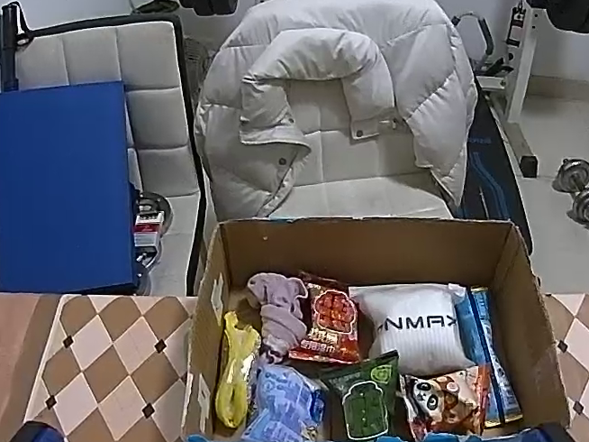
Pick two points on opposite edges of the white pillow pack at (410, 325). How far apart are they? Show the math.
Actual span ≈ 9.8 cm
Opposite edges: (406, 284), (417, 376)
Span in pixels = √((417 - 406)² + (376 - 284)²) = 93 px
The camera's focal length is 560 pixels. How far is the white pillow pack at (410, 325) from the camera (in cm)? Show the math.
Depth = focal length · actual span / span in pixels = 560 · 9.8 / 93 = 59.0 cm
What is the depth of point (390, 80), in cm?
106.8
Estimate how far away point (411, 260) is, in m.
0.613
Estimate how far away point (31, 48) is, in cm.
100.8
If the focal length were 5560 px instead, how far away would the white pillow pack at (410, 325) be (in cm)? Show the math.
Depth = focal length · actual span / span in pixels = 5560 · 9.8 / 93 = 585.9 cm
